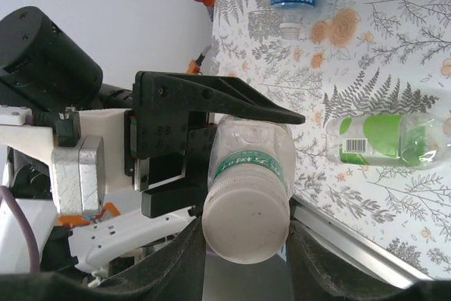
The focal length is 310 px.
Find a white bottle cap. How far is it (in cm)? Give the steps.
Pixel: (243, 226)
Endpoints: (234, 262), (257, 177)
Span in pixels = √((257 − 234)² + (262 − 177)²) = 88 px
Physical span ≈ 4.1 cm
Depth = focal length × physical span / span in pixels = 310 × 4.1 / 88 = 14.4 cm
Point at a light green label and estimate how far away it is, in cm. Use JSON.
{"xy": [395, 140], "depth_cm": 30.6}
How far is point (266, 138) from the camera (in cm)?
19.0
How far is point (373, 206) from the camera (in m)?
0.399
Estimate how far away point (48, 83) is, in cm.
22.6
